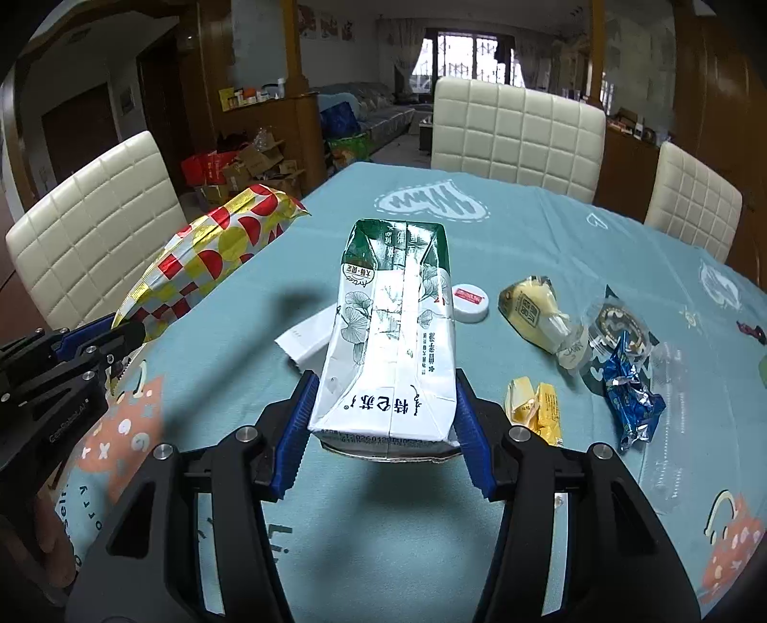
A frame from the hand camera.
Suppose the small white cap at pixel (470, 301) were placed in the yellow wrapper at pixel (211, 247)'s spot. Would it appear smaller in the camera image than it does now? no
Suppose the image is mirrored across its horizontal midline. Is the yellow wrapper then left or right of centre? left
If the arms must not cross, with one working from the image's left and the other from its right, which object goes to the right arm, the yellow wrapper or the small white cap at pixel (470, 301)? the small white cap
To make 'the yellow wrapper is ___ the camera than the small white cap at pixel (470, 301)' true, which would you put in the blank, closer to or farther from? closer to
